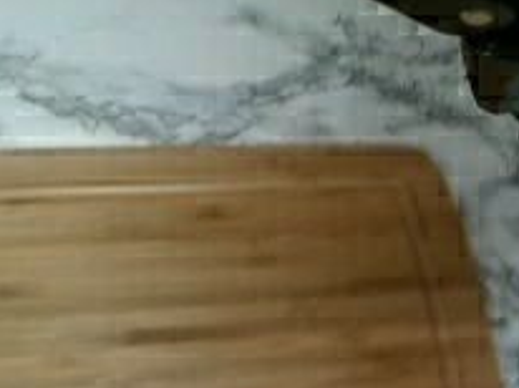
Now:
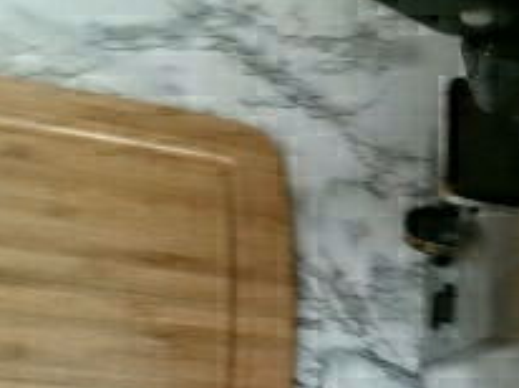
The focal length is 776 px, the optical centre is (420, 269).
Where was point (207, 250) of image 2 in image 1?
[398, 270]
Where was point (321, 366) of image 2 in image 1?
[517, 361]
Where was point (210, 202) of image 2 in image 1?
[390, 225]
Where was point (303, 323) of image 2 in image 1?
[492, 323]
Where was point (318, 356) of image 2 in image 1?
[512, 352]
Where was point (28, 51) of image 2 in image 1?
[188, 121]
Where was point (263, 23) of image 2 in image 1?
[387, 51]
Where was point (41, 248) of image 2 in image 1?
[250, 298]
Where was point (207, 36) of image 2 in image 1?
[341, 74]
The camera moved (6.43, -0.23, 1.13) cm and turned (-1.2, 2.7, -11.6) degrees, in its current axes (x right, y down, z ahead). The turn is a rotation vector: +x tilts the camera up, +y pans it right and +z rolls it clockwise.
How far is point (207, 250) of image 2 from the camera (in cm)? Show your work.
In image 1: (398, 270)
Lens distortion: small
Corrected for the turn = (398, 270) rotated by (1.2, -2.7, 11.6) degrees = (363, 246)
Disparity in x = 363 - 207 = 156 px
Pixels from centre = 363 - 420 = -57 px
Depth = (focal length × move right - pixels from centre × move ahead) / disparity = (776 × 6.43 - (-57) × 1.13) / 156 = (4989.68 - (-64.41)) / 156 = 5054.09 / 156 = 32.4 cm
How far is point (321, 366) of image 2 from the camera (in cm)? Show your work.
In image 1: (517, 361)
Lens distortion: small
Corrected for the turn = (517, 361) rotated by (1.2, -2.7, 11.6) degrees = (461, 358)
Disparity in x = 461 - 321 = 140 px
Pixels from centre = 461 - 420 = 41 px
Depth = (focal length × move right - pixels from centre × move ahead) / disparity = (776 × 6.43 - 41 × 1.13) / 140 = (4989.68 - 46.33) / 140 = 4943.35 / 140 = 35.3 cm
